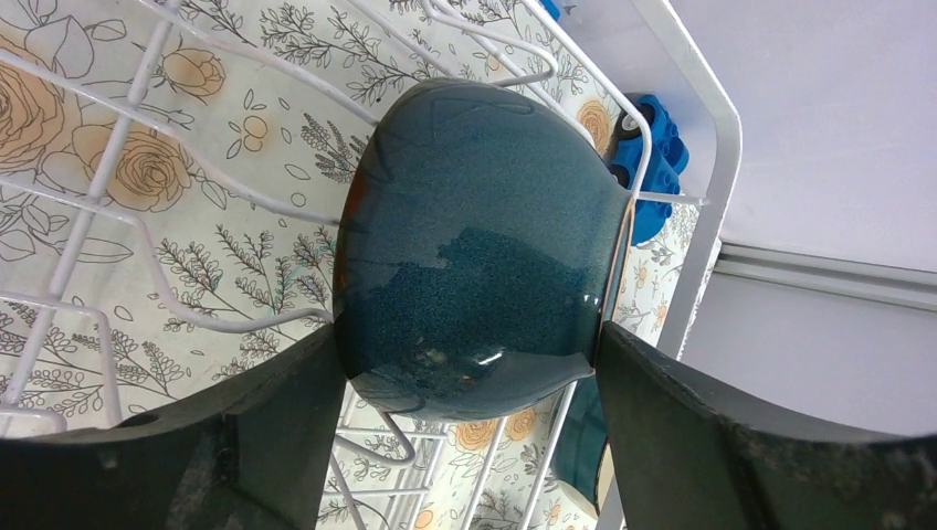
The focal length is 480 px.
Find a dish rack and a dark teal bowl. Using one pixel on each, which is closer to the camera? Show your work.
Dish rack: pixel (88, 204), depth ≈ 15.3 cm
Dark teal bowl: pixel (486, 203), depth ≈ 11.9 cm
Compare the depths: 11.9 < 15.3
Closer to the camera: dark teal bowl
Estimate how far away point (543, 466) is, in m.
0.34
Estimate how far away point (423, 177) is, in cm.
12.0
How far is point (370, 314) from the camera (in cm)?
12.2
